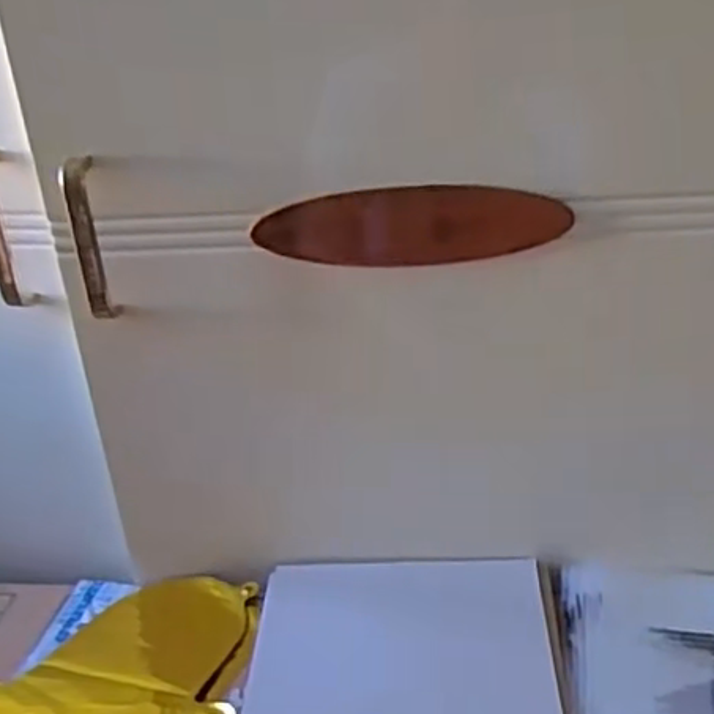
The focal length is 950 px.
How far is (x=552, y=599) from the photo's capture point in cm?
66.3

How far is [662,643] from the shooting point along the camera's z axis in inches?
24.06

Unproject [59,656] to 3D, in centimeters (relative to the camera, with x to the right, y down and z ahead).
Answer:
(-21.0, 21.1, 65.7)

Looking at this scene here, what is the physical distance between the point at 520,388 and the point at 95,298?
308mm

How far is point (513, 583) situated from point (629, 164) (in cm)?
33.6

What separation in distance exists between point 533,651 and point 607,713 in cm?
8.0

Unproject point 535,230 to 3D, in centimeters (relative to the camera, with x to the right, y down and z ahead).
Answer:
(11.1, -7.8, 59.6)

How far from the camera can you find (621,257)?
0.69 meters

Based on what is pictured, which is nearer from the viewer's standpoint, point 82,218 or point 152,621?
point 82,218

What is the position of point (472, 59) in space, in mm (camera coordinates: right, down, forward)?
(88, -226, 746)

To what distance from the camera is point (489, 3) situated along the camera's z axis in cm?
73.3

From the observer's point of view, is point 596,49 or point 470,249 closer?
point 470,249

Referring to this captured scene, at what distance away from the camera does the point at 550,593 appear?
66.8cm

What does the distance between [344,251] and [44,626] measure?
1.175 ft

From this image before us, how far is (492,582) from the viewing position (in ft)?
2.25

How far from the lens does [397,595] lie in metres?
0.68

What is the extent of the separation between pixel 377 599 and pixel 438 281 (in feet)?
0.77

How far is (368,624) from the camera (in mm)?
650

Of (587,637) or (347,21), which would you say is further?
(347,21)

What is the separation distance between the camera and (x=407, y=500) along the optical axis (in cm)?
69.4

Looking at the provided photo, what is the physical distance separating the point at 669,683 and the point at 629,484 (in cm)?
16.8
